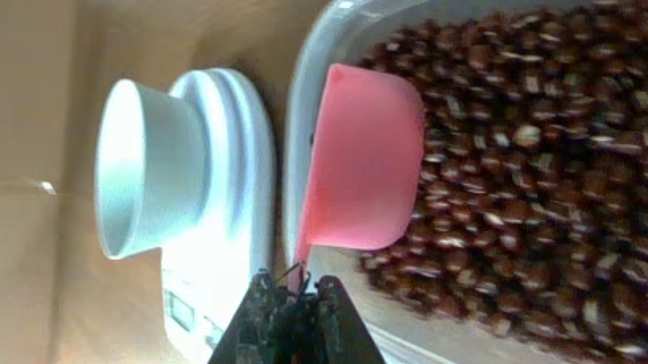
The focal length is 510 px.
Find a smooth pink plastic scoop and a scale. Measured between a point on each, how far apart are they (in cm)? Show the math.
Smooth pink plastic scoop: at (369, 128), depth ~ 12.1 cm
Scale: at (187, 160), depth ~ 32.1 cm
Offset in the image plane ~ 9.3 cm
Depth offset = 32.1 - 12.1 = 20.0 cm
Total distance = sqrt(offset in the image plane**2 + depth offset**2) = sqrt(9.3**2 + 20.0**2) = 22.1 cm
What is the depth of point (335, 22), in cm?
17.2
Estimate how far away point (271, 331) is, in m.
0.07
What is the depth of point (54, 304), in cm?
102.0
